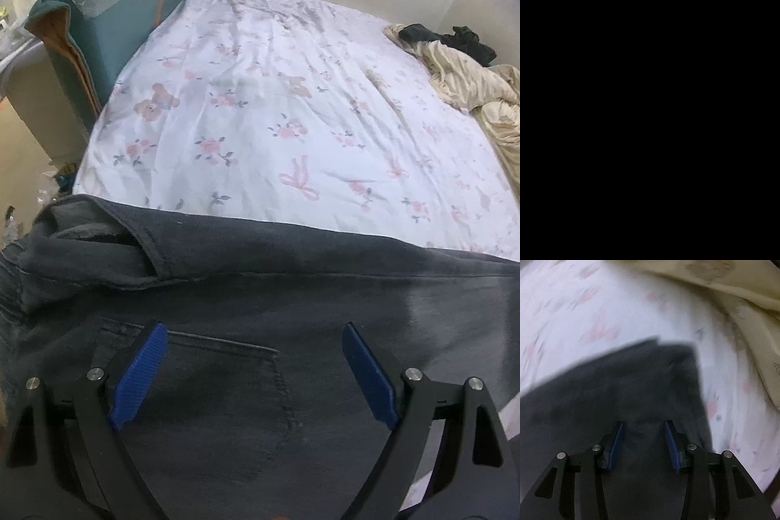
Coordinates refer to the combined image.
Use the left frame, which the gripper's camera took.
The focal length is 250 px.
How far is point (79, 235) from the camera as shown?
0.475ft

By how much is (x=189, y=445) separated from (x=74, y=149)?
822mm

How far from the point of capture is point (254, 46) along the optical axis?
0.347 m

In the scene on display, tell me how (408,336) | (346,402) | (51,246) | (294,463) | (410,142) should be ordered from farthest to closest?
1. (410,142)
2. (408,336)
3. (346,402)
4. (294,463)
5. (51,246)

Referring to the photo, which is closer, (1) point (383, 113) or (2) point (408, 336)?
(2) point (408, 336)

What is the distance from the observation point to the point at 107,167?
23.0cm

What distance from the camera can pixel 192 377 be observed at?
179mm

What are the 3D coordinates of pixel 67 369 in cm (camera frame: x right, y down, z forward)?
(-16.7, 9.8, 15.0)

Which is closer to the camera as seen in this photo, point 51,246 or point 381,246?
point 51,246

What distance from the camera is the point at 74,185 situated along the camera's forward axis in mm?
219

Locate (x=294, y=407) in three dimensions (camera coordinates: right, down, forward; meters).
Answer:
(0.031, 0.128, 0.185)

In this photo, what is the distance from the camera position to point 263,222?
197mm

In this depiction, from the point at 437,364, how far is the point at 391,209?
206 mm

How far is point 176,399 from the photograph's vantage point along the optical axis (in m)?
0.170

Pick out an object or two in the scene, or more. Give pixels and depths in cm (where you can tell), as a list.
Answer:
- white floral sheet [292, 120]: 30.0 cm
- crumpled cream blanket [512, 120]

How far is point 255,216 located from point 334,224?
88 mm

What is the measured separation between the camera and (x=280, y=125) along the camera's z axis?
11.49 inches

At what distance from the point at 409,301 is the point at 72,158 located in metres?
0.935
